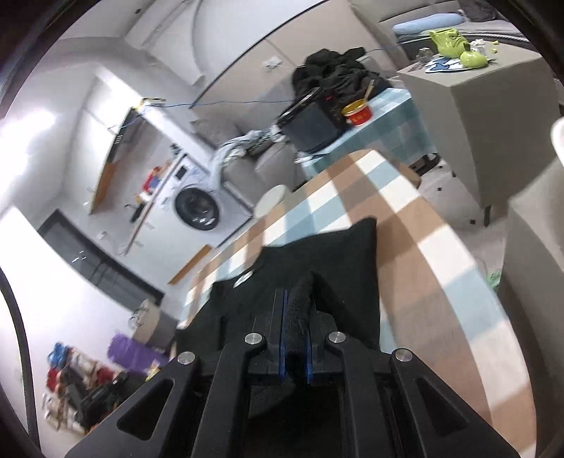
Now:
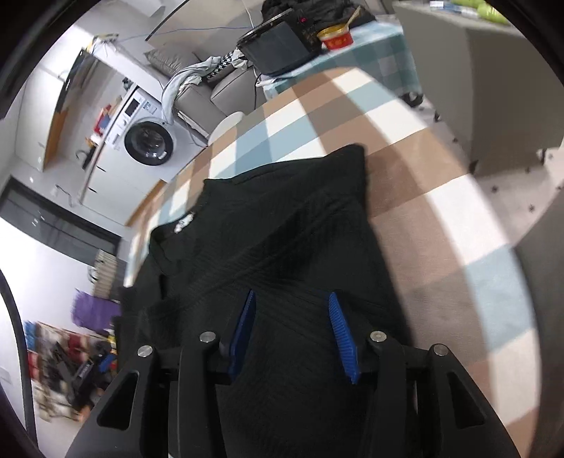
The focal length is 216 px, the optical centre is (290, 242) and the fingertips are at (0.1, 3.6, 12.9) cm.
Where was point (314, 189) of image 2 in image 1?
[341, 252]
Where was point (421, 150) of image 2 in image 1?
[415, 215]
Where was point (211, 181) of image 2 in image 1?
[267, 248]
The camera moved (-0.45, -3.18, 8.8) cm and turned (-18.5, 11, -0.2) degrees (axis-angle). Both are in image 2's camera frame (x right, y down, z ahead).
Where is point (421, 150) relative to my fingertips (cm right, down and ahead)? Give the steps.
In image 1: (415, 215)
Lens distortion: too large to triangulate
Estimated depth ≈ 15.1 cm
Right of the camera ≈ 11.5 cm
Down from the camera ≈ -8.0 cm
Offset = (right, down, depth) - fingertips = (11.5, -8.0, 15.1) - (0.1, 3.6, 12.9) = (11.4, -11.6, 2.2) cm
Would the fingertips close on that exact spot? no
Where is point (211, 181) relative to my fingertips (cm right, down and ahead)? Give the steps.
In image 1: (267, 248)
Lens distortion: too large to triangulate
Estimated depth ≈ 30.7 cm
Right of the camera ≈ -12.0 cm
Down from the camera ≈ -9.3 cm
Offset = (right, down, depth) - fingertips = (-12.0, -9.3, 30.7) - (0.1, 3.6, 12.9) = (-12.1, -12.9, 17.8) cm
Would the fingertips close on that exact spot? no
